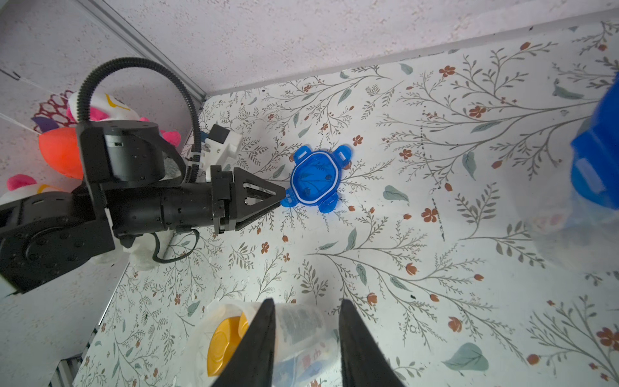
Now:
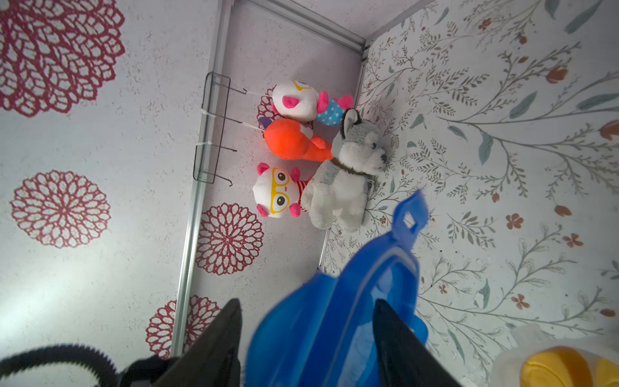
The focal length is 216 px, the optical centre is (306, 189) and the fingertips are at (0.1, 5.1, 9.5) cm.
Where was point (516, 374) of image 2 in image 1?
[206, 341]
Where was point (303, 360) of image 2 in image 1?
out of view
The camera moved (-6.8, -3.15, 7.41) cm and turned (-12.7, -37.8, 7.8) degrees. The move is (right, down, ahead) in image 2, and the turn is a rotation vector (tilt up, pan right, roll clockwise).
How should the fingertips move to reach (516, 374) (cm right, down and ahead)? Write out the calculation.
Same point in image 1: (206, 341)
Lens distortion: small
Without the rotation = (206, 341) rotated by (12.7, 37.8, -7.8) degrees = (374, 274)
Shift in x = 374 - 516 = -142 px
Pixels from centre = 374 - 306 = 68 px
Depth = (focal length * move right - pixels from centre * move ahead) / shift = (216 * (-6.8) - 68 * 7.41) / (-142) = (-1468.8 - 503.88) / (-142) = -1972.68 / (-142) = 13.9 cm
Right of the camera: about 13.5 cm
Down from the camera: about 11.1 cm
From the fingertips = (right, down, depth) - fingertips = (13.5, 11.1, 13.9) - (0.1, 5.1, 9.5) = (13.4, 6.0, 4.4) cm
Between the fingers? no
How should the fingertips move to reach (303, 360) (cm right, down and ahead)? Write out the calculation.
Same point in image 1: out of view, so can't triangulate
Depth by eye: about 9.0 cm
Right of the camera: about -0.1 cm
Down from the camera: about 6.6 cm
From the fingertips = (right, down, depth) - fingertips = (-0.1, 6.6, 9.0) - (0.1, 5.1, 9.5) = (-0.2, 1.5, -0.5) cm
Between the fingers? maybe
